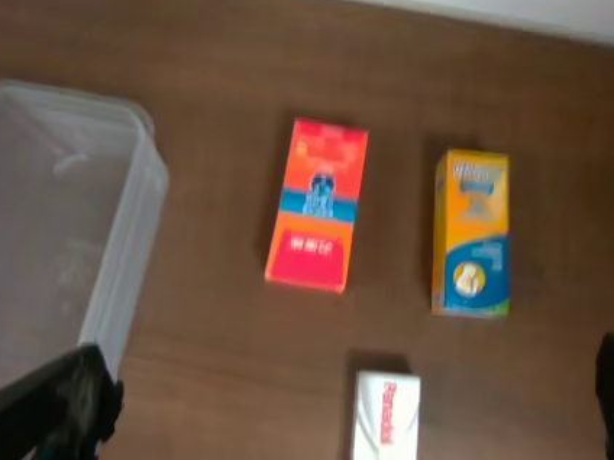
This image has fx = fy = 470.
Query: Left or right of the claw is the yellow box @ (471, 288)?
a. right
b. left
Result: a
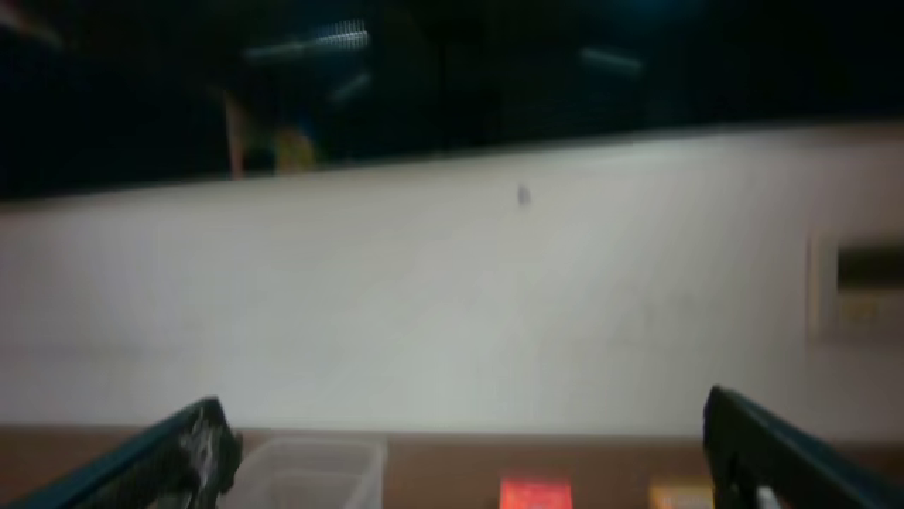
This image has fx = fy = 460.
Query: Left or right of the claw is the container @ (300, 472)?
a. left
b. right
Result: a
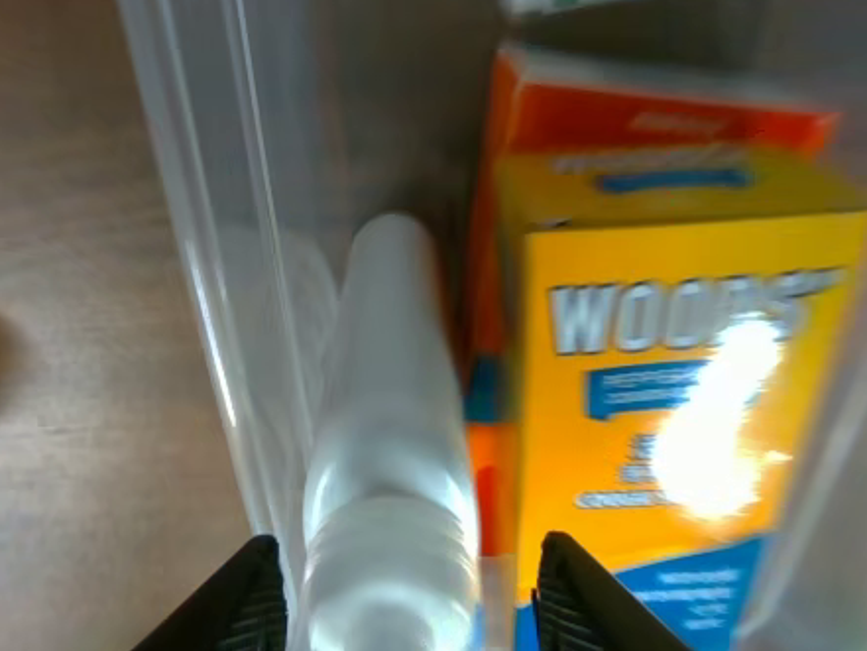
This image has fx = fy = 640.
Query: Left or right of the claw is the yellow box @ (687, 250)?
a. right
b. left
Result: a
